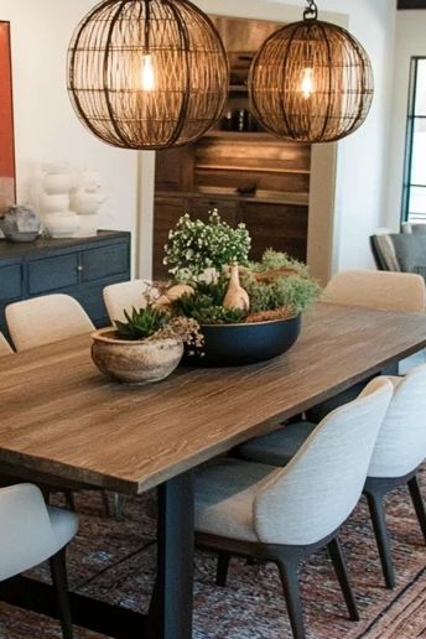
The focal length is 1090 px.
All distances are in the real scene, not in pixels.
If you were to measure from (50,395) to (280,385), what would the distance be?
2.54 ft

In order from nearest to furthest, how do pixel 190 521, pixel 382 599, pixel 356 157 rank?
pixel 190 521
pixel 382 599
pixel 356 157

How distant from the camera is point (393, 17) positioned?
10.6 meters

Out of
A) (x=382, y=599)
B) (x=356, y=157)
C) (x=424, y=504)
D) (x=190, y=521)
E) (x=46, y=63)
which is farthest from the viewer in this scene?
(x=356, y=157)

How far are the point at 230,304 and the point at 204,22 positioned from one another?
3.25 feet

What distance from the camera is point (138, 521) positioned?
14.4 feet

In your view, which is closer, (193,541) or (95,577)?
(193,541)

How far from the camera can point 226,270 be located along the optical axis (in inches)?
157

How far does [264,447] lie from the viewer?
4.00 metres

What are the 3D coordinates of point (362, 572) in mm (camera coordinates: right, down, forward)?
(533, 907, 3960)

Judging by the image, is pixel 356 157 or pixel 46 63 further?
pixel 356 157

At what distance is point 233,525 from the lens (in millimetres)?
3226

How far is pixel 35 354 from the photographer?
4046mm

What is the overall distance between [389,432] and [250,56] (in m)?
6.86

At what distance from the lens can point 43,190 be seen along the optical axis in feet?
20.6

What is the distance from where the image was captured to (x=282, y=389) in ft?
11.9

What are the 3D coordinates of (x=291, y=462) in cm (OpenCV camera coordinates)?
(22, 40, 308)

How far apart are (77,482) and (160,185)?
25.4 ft

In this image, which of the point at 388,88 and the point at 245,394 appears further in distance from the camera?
the point at 388,88

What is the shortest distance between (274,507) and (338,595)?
80 cm

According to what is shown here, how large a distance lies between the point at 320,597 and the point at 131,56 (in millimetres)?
1901

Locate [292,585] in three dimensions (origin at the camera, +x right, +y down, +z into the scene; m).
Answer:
(0.23, 0.78, 3.24)

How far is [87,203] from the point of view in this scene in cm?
643
